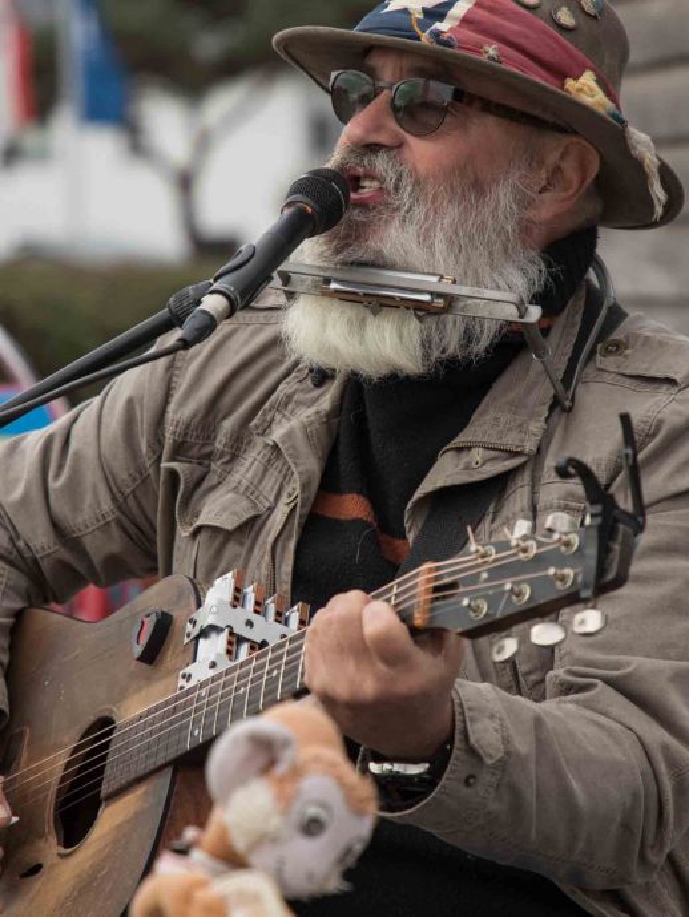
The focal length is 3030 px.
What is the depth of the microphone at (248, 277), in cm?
440.2
